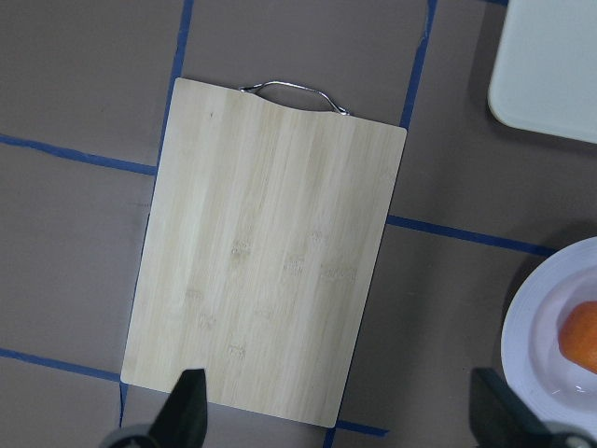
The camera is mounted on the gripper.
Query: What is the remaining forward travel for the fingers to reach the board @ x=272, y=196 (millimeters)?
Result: 297 mm
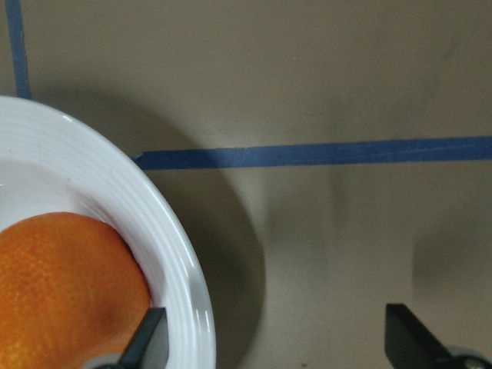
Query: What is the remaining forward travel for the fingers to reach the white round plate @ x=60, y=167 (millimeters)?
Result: 16 mm
